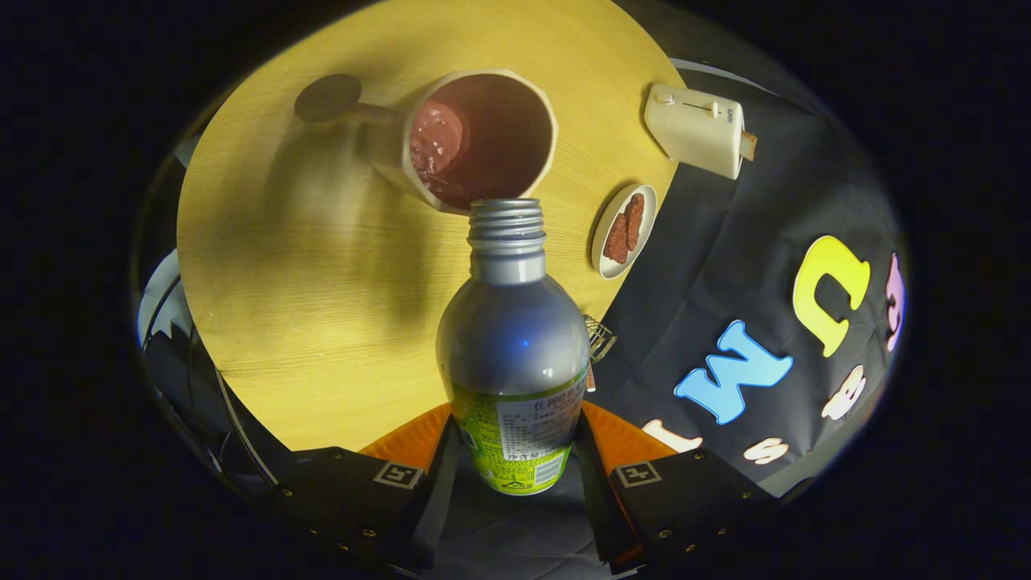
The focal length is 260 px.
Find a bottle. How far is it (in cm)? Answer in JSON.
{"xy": [513, 338], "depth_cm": 8.2}
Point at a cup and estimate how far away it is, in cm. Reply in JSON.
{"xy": [475, 137], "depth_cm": 15.2}
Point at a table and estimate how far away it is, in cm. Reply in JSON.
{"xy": [306, 306], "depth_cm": 17.6}
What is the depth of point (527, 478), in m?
0.11
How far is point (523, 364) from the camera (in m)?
0.08
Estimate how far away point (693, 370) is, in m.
0.65
